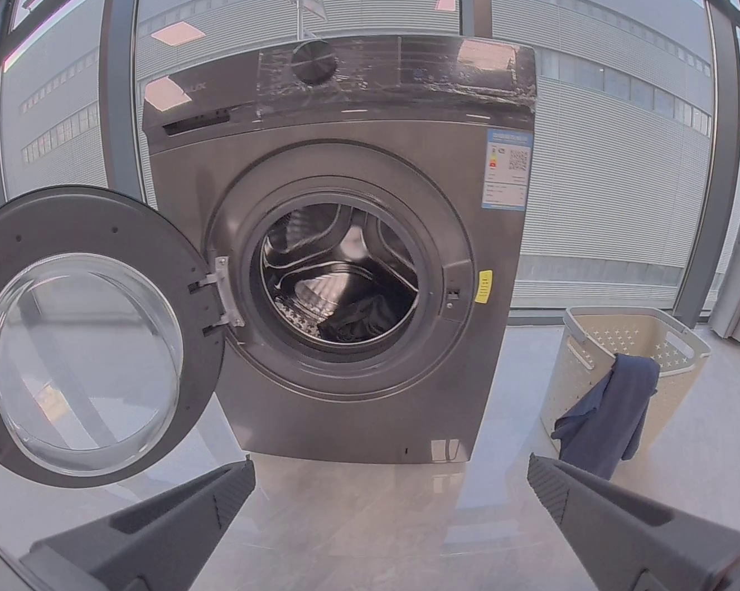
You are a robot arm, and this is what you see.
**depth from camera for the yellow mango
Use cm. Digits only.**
can't see any yellow mango

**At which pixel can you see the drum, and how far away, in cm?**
x=343, y=273, 72.4 centimeters

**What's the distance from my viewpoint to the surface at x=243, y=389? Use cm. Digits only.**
56.5

